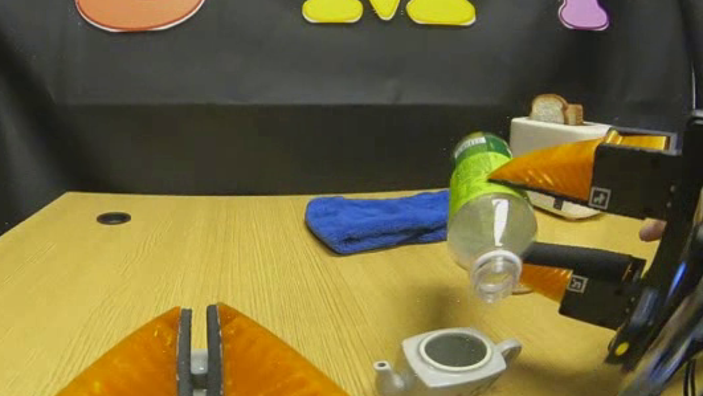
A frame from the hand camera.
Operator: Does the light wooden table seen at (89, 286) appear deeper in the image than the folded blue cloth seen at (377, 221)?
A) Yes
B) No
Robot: B)
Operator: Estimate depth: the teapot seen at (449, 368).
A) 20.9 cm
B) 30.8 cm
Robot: A)
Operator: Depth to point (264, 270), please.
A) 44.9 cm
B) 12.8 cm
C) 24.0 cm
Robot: A)
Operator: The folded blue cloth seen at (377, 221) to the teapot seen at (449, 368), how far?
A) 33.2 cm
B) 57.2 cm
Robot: A)
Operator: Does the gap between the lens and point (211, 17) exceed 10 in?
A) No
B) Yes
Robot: B)
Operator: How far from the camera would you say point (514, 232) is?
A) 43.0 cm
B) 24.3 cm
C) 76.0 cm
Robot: B)
